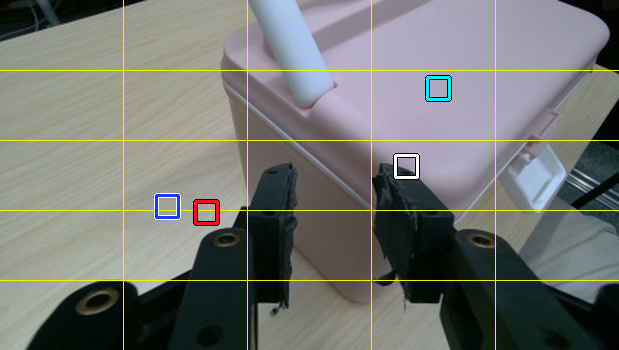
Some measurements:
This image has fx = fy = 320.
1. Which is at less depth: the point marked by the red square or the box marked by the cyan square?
box marked by the cyan square
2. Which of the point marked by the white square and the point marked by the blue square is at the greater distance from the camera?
point marked by the blue square
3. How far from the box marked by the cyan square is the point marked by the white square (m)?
0.060
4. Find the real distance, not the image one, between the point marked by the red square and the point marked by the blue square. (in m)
0.035
